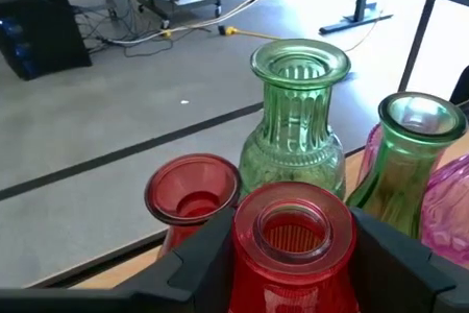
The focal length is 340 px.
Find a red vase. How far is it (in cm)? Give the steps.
Location: (294, 306)
Edges: (235, 265), (346, 264)
Size in the image = √((346 - 235)² + (265 - 264)²) = 111 px
Physical size ≈ 2.9 cm
Distance = focal length · physical size / size in the image = 340 · 2.9 / 111 = 8.9 cm
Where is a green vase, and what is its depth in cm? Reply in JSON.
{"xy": [292, 148], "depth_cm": 18.2}
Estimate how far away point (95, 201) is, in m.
1.422
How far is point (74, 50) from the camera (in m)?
2.200
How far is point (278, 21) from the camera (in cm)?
284.5
